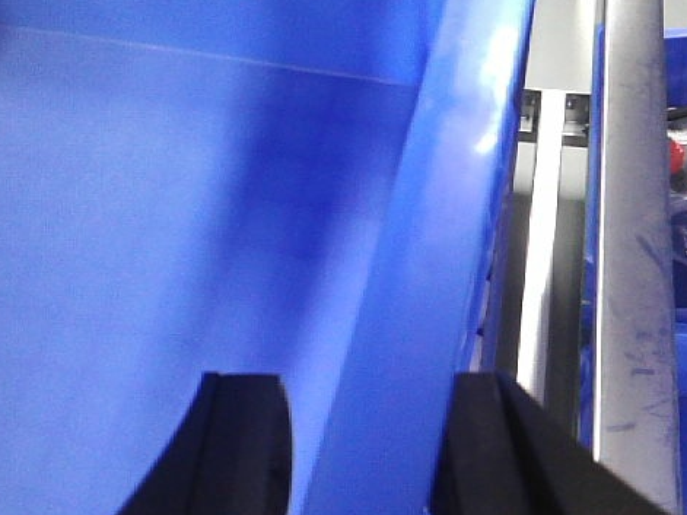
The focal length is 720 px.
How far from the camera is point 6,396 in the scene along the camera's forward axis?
0.932ft

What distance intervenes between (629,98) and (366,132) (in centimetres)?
20.0

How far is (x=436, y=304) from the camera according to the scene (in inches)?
4.98

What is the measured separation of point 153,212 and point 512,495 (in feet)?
0.817

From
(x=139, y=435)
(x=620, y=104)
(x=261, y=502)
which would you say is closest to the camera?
(x=261, y=502)

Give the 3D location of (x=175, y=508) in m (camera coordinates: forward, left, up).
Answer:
(0.083, 0.019, -0.028)

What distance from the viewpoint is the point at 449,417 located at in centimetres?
10.5

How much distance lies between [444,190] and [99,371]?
19.2cm

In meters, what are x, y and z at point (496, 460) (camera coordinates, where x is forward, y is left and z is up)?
(0.096, -0.020, -0.027)

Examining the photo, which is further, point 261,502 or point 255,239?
point 255,239

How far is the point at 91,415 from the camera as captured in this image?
27.8 cm

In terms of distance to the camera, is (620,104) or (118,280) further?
(620,104)

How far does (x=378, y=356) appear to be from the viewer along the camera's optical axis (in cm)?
12.0

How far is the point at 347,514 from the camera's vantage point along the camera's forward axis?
106 millimetres

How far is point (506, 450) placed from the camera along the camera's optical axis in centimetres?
9.8

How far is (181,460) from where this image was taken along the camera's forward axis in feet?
0.299

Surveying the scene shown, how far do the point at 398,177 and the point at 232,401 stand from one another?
0.212 feet

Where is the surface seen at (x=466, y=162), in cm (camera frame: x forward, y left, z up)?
(14.4, -2.5, 1.9)

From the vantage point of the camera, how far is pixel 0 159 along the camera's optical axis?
332 mm

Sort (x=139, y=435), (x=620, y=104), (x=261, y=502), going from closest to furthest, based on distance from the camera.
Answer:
(x=261, y=502) < (x=139, y=435) < (x=620, y=104)

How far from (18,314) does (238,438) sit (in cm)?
23.5

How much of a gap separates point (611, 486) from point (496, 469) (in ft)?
0.052

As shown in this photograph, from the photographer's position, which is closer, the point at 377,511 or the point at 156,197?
the point at 377,511
